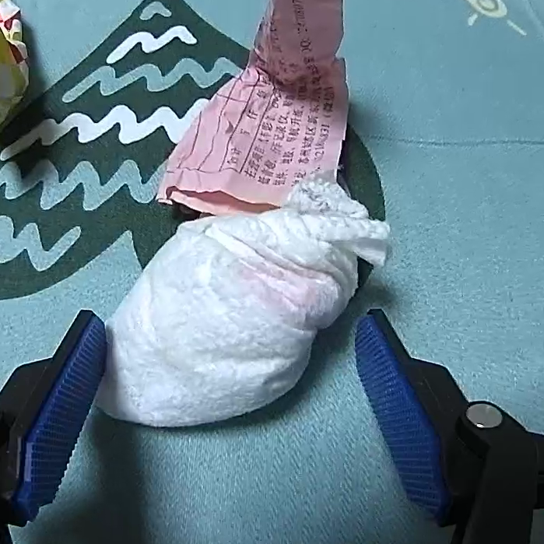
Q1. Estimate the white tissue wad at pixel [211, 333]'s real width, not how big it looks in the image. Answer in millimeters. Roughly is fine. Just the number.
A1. 43

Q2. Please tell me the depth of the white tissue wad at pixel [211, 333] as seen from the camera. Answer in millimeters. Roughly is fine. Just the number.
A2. 101

